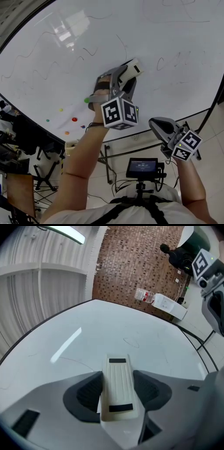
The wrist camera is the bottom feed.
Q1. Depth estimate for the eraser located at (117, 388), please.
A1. 8.3 cm

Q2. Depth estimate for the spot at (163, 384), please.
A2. 4.7 cm

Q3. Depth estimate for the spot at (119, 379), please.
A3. 9.0 cm

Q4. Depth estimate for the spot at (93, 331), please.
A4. 23.3 cm

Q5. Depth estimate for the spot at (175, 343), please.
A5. 25.5 cm

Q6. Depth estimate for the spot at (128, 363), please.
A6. 10.4 cm

